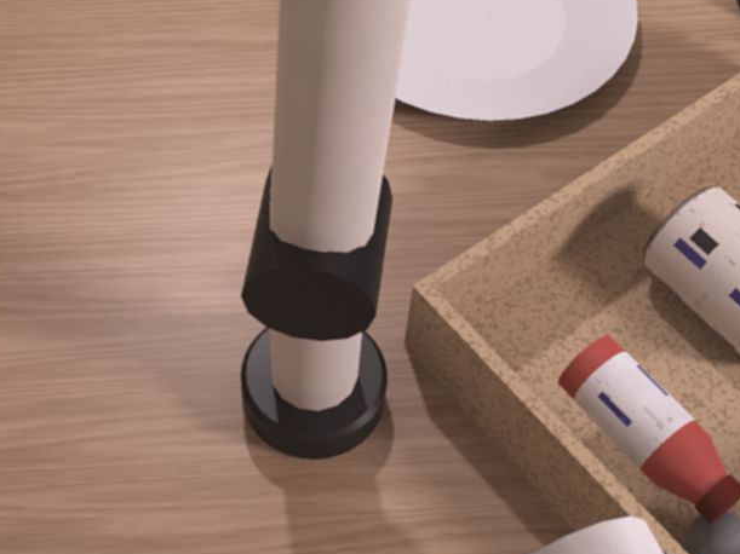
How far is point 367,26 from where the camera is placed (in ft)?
1.683

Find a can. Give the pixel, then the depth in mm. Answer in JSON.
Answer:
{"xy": [734, 272], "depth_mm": 834}

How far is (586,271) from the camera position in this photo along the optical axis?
909mm

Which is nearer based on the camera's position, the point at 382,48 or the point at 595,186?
the point at 382,48

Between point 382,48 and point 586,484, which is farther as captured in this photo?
point 586,484

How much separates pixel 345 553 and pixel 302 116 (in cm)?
33.1

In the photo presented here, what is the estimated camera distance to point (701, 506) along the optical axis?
75.0cm

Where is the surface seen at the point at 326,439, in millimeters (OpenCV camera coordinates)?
(-28, 103, 793)

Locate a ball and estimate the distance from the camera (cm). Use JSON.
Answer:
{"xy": [722, 546], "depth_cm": 75.7}

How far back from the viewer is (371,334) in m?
0.874

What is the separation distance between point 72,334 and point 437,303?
0.846ft

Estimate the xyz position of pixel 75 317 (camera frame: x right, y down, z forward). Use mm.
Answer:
(-206, 28, 868)

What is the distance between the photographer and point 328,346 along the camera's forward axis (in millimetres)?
734

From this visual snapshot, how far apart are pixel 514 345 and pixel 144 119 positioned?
339 millimetres

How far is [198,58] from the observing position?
1.006 meters

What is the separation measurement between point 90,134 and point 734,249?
18.95 inches

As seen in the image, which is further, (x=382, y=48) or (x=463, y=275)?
(x=463, y=275)

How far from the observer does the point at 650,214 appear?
0.940 meters

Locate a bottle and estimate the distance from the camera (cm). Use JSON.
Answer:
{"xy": [650, 427], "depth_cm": 75.8}

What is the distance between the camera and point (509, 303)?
89.1 cm
